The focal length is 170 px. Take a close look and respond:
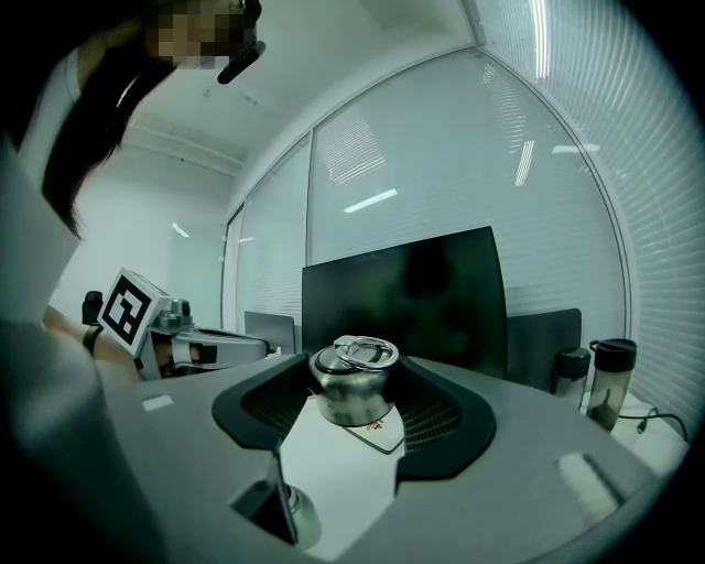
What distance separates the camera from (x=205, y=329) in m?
0.173

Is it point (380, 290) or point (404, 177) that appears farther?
point (404, 177)

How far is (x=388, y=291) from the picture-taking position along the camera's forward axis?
419mm

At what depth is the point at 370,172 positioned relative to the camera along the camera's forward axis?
26.80 inches

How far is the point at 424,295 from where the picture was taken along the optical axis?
0.367 metres

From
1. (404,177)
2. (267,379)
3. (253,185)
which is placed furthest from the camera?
(253,185)

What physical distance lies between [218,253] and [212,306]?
0.788 m

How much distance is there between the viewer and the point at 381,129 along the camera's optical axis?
663 mm

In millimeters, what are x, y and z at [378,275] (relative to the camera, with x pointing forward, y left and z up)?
(441, -67, -1)

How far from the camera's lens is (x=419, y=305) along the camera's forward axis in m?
0.371

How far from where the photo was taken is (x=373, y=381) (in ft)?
0.247

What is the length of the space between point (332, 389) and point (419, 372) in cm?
4.4

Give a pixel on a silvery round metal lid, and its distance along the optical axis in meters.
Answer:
(329, 359), 0.085 meters

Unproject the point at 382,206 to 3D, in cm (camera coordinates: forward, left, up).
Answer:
(63.0, -11.7, 27.6)

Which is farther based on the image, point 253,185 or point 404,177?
point 253,185

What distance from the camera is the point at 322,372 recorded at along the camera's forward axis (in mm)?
80

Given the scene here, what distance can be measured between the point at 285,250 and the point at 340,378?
1051mm

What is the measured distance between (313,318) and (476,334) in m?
0.484
